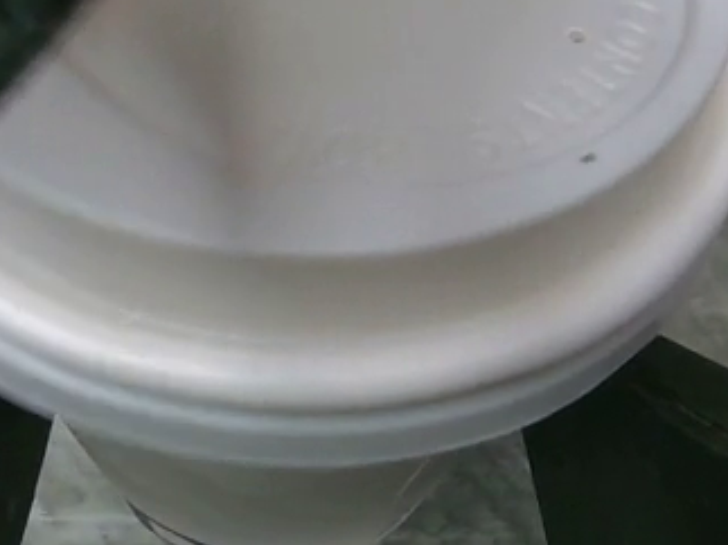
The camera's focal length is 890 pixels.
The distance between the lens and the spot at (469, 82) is 6.9cm.
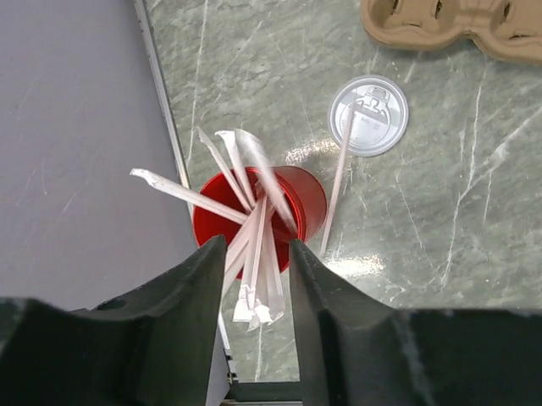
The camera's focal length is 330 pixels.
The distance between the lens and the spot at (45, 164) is 31.9cm.
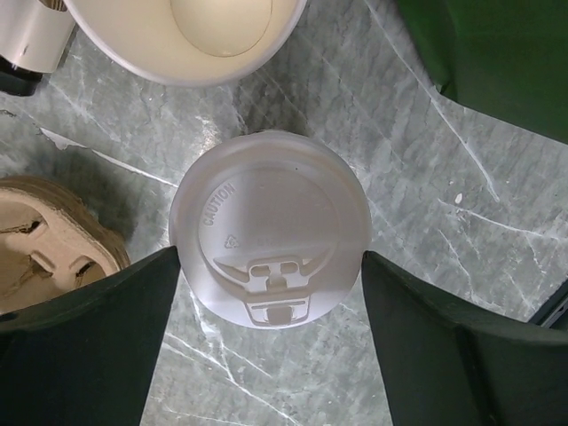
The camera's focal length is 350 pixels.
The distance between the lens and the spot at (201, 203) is 13.9cm.
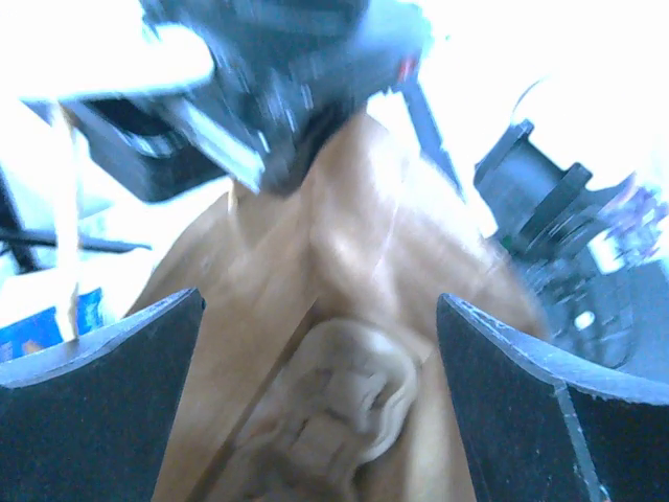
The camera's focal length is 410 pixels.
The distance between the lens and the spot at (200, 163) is 8.3cm.
